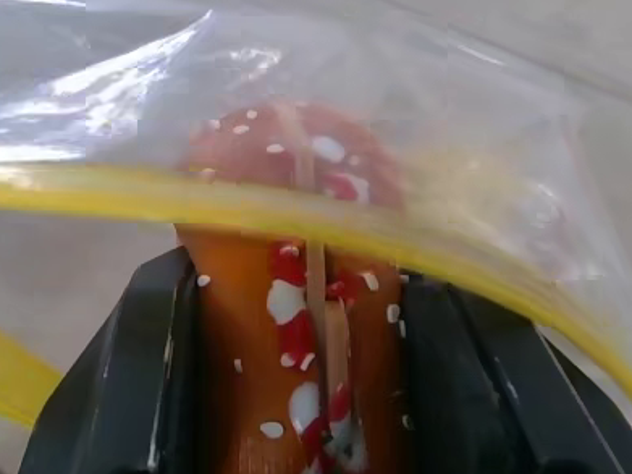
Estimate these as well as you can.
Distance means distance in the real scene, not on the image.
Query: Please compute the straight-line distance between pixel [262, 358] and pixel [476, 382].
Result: 0.022 m
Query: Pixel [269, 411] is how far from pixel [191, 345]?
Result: 0.011 m
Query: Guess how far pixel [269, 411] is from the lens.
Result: 0.069 m
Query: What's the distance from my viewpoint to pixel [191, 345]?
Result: 0.070 m
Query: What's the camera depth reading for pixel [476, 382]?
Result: 0.065 m
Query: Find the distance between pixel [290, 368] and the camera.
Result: 0.070 m
